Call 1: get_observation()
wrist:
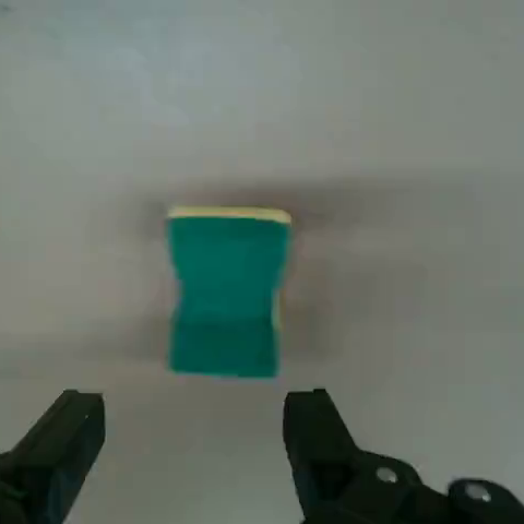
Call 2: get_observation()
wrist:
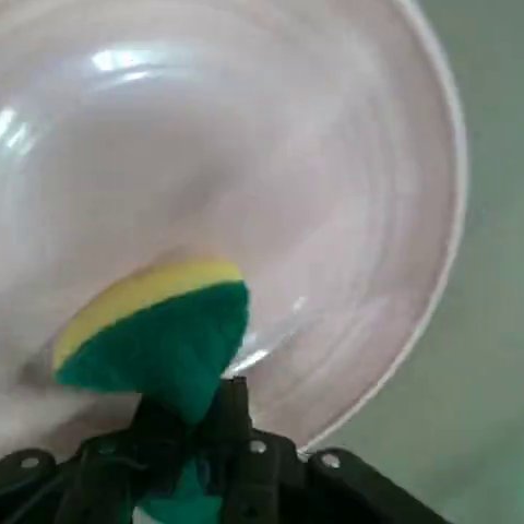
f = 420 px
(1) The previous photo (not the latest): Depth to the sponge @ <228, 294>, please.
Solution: 0.251 m
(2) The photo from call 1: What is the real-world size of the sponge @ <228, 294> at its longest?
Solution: 0.102 m
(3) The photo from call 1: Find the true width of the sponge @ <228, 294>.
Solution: 0.058 m
